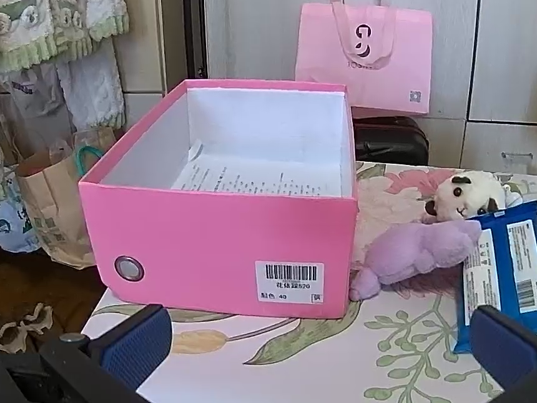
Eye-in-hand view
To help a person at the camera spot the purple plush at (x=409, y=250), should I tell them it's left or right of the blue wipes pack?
left
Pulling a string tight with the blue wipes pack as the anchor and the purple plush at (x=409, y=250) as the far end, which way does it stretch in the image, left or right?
left
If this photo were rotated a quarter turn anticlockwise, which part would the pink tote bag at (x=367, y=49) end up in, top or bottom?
top
